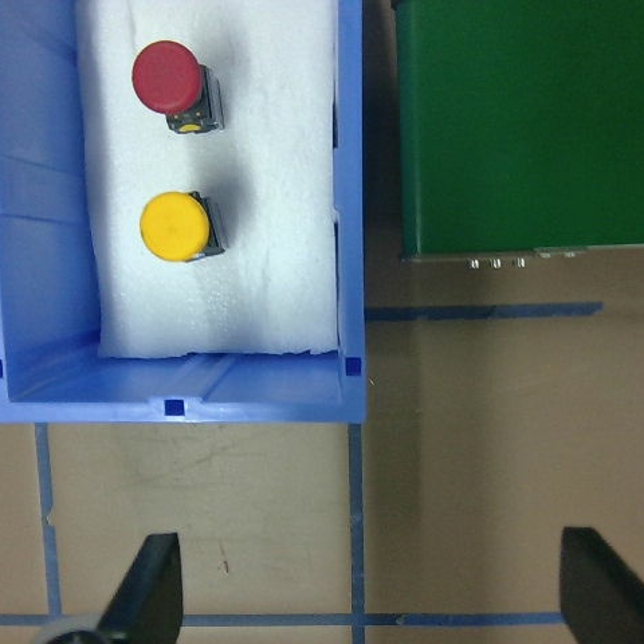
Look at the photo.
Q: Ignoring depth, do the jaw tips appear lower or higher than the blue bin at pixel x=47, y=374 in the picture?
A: The jaw tips are lower in the picture.
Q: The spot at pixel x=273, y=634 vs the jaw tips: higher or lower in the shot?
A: The spot at pixel x=273, y=634 is lower in the shot.
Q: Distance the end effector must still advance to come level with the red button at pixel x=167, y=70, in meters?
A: Roughly 0.197 m ahead of the tips.
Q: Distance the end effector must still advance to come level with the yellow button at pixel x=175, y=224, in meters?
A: Roughly 0.198 m ahead of the tips.
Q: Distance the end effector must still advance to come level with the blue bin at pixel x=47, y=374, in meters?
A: Roughly 0.212 m ahead of the tips.
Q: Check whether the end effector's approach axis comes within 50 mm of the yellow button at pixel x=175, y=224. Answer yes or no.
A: no
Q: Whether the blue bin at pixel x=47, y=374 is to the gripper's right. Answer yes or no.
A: no
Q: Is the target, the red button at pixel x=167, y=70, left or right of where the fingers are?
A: I'm going with left.
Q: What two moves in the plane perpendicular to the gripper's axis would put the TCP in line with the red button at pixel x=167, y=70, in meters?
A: You'd move 0.096 m to the left and 0.174 m up.
